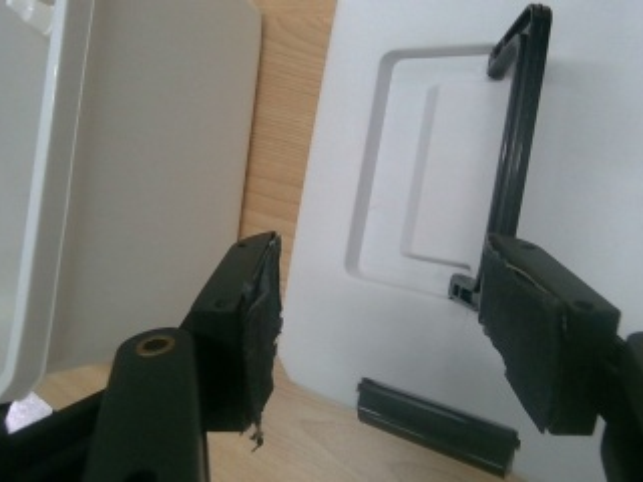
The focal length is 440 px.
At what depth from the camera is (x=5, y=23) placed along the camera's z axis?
11.72 inches

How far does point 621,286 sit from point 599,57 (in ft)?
0.292

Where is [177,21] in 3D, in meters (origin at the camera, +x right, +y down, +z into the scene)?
(-0.071, -0.109, 0.219)

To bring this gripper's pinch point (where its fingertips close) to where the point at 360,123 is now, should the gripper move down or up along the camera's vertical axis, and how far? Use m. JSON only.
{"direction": "up", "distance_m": 0.064}

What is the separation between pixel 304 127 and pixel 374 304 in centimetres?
11.9

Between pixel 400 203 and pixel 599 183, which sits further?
pixel 400 203

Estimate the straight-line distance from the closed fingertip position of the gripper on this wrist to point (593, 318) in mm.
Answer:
53

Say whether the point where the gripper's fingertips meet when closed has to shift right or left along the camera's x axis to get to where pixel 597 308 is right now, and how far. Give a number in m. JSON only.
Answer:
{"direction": "right", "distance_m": 0.031}

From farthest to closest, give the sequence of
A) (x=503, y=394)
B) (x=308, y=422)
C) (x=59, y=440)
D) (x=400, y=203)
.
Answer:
(x=308, y=422)
(x=400, y=203)
(x=503, y=394)
(x=59, y=440)

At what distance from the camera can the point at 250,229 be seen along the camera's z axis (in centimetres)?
27.9

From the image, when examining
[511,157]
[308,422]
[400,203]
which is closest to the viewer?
[511,157]

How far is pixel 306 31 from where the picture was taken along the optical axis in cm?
26.4

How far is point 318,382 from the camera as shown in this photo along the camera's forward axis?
0.214 metres

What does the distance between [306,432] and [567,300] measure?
8.14 inches

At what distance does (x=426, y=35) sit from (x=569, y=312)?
168mm

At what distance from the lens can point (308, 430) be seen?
0.247 meters

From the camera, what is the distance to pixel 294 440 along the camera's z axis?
0.251 meters

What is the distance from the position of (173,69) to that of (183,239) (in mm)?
87

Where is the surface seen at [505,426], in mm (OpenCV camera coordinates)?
(73, 74, 169)

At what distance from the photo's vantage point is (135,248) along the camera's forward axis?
0.213 meters

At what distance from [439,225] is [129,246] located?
0.473 ft

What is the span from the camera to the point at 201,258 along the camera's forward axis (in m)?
0.251

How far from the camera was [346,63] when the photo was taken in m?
0.219

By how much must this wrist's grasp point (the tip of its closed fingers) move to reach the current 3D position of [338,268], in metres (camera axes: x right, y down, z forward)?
(-0.006, 0.007, 0.101)

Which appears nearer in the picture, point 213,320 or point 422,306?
point 213,320

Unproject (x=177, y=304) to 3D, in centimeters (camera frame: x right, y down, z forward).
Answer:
(-7.7, 3.4, 24.0)
